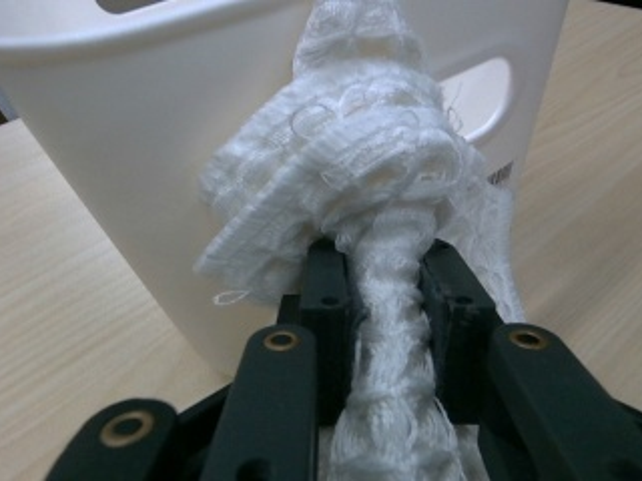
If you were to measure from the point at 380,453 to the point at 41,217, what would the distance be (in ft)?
1.006

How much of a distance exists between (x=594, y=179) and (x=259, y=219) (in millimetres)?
235

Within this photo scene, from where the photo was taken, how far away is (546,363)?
0.062m

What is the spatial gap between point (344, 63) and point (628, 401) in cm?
16.7

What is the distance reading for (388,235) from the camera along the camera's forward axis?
0.295ft

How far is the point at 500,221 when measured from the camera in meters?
0.113

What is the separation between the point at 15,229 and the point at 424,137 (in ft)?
1.002

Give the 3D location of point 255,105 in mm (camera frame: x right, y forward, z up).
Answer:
(-13, 90, 28)

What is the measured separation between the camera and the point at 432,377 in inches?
3.12

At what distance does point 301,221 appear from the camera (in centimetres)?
9.2

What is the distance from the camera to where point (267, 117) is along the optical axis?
0.285 ft

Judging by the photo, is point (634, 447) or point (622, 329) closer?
point (634, 447)

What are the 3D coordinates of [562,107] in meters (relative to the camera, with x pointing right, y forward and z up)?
(0.173, 0.301, 0.095)

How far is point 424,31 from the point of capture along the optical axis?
0.093 m

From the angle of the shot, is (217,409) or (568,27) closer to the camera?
(217,409)

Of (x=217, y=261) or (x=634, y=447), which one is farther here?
(x=217, y=261)

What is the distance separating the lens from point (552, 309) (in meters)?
0.193

